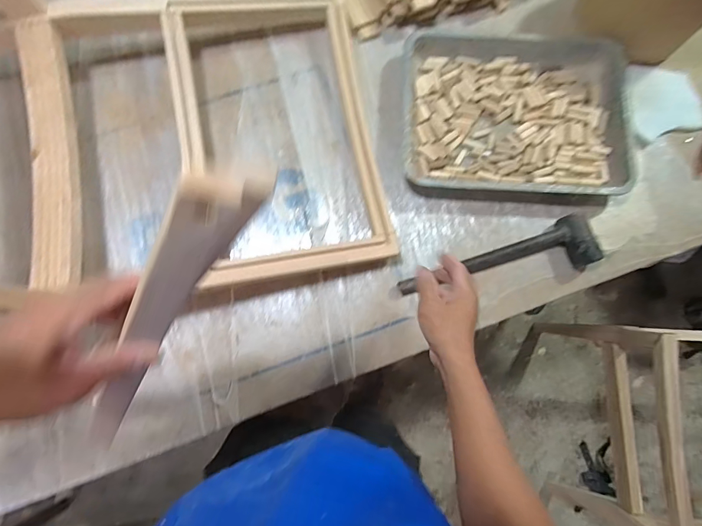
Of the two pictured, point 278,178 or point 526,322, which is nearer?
point 278,178

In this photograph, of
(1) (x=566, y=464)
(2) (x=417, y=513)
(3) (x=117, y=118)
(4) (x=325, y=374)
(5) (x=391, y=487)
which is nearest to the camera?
(2) (x=417, y=513)

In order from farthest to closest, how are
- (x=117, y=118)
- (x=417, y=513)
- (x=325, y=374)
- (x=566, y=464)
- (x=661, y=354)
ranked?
(x=566, y=464) → (x=661, y=354) → (x=117, y=118) → (x=325, y=374) → (x=417, y=513)

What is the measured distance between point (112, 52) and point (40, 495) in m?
0.753

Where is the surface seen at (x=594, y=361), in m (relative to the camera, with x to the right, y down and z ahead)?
(0.839, 0.338, 1.331)

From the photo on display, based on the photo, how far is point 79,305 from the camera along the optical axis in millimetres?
289

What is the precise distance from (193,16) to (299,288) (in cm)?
48.4

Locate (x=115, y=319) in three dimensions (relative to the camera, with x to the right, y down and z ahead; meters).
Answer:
(-0.186, 0.045, 0.306)

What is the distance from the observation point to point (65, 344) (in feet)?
0.922

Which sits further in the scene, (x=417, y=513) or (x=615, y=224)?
(x=615, y=224)

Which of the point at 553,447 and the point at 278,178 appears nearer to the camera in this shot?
the point at 278,178

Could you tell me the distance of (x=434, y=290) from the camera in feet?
1.600

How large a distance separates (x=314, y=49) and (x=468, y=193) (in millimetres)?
388

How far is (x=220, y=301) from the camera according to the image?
634 millimetres

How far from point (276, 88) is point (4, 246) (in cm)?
53.5

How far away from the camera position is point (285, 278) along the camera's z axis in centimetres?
63.9

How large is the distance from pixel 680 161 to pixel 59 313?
909mm

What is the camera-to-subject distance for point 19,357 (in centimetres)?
26.2

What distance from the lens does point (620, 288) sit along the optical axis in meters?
1.473

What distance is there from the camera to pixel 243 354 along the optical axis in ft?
2.043

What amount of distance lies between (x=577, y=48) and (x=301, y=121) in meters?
0.505

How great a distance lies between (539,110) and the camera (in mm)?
688

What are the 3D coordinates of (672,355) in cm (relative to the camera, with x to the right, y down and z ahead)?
(62.2, 17.8, 74.8)
